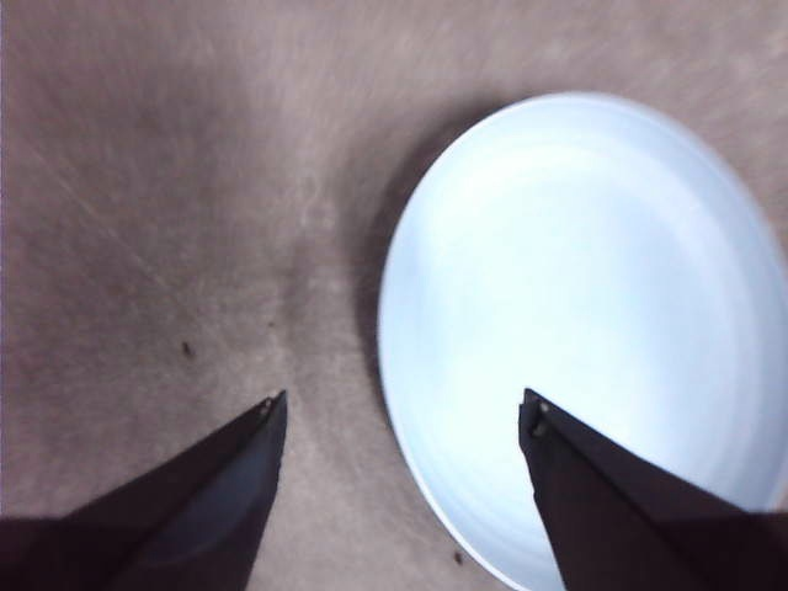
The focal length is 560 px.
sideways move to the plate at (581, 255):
79 mm right.
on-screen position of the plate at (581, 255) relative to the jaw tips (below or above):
Above.
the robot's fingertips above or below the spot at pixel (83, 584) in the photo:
Above.
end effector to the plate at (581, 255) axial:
123 mm.
